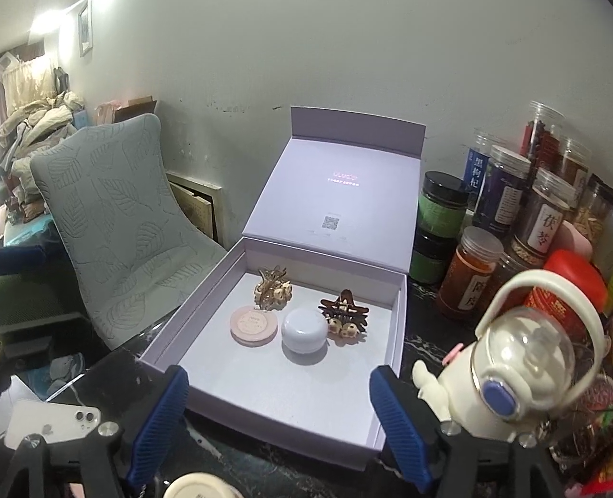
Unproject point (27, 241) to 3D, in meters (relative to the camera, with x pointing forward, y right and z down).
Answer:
(0.612, -0.865, -0.066)

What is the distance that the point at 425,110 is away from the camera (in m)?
0.442

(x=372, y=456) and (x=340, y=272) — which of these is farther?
(x=340, y=272)

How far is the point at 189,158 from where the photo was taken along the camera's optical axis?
0.940 metres

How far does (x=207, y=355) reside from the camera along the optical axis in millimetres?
295

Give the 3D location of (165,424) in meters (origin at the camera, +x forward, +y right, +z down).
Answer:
(0.075, -0.046, 0.057)

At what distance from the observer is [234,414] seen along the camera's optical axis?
0.208 meters

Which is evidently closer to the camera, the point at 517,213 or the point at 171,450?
the point at 171,450

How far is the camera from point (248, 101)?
67.8 centimetres

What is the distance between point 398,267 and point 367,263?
0.040 meters

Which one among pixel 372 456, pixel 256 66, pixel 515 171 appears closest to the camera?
pixel 372 456

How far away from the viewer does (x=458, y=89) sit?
1.272ft

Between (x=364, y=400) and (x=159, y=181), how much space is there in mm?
867

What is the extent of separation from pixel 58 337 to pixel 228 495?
144mm

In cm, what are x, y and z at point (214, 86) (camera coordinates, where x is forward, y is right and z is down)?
(72.2, -24.7, -47.8)

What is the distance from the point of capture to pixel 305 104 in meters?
0.590

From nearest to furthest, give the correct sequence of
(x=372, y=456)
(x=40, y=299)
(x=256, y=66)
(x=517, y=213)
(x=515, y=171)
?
(x=372, y=456), (x=515, y=171), (x=517, y=213), (x=256, y=66), (x=40, y=299)

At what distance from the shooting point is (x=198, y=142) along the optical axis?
2.869 feet

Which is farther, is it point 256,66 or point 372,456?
point 256,66

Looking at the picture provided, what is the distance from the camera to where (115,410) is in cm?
22.1

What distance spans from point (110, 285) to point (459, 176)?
2.845ft

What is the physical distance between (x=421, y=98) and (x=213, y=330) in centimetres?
49.2

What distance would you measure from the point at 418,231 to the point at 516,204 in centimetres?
15.2
